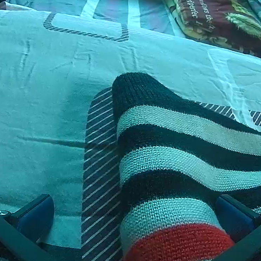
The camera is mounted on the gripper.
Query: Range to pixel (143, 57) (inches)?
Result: 10.6 in.
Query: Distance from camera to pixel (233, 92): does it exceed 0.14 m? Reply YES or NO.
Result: YES
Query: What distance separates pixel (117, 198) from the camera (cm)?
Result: 16.2 cm or so.
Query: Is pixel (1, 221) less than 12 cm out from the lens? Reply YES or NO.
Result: YES
